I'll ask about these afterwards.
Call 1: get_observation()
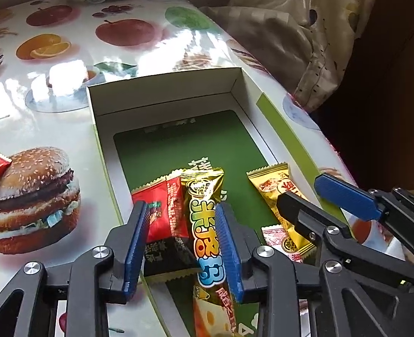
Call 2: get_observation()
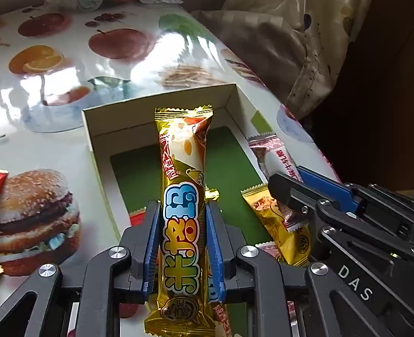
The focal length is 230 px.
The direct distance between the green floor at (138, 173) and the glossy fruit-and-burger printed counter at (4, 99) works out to 178 millimetres.
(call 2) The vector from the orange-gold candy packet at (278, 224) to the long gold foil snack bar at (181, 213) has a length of 94 millimetres.
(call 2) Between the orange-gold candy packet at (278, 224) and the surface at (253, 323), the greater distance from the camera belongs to the orange-gold candy packet at (278, 224).
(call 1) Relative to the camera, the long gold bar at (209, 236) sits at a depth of 136 millimetres.
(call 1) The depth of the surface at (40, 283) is 56 millimetres.
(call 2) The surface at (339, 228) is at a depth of 103 millimetres.
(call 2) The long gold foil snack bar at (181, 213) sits 111 millimetres from the camera.
